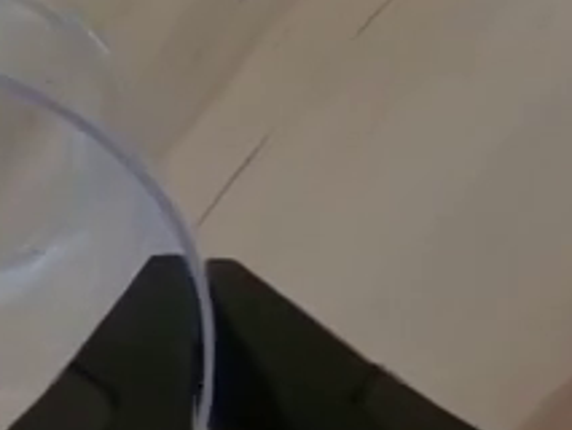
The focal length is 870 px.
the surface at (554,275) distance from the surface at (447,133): 4.4cm.
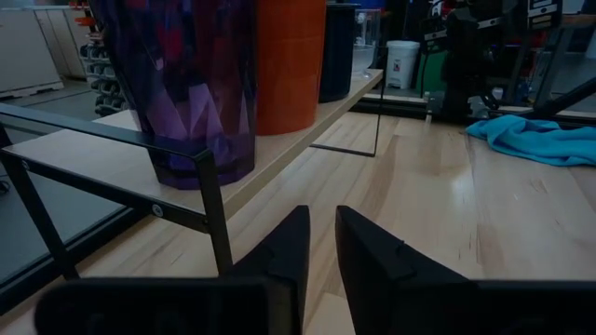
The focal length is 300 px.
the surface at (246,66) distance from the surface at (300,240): 11.0cm.
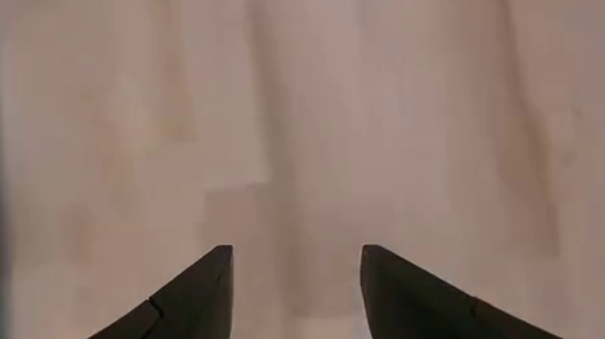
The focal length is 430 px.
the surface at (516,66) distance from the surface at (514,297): 11.5cm.
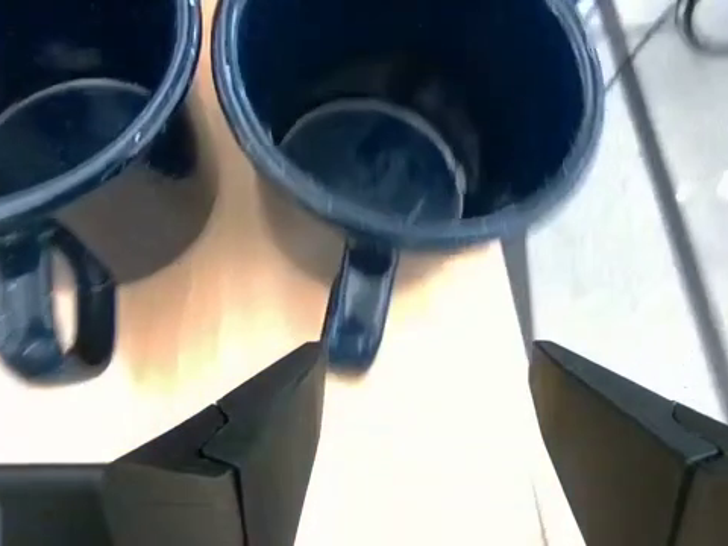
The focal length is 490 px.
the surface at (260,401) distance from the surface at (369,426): 12.0cm.
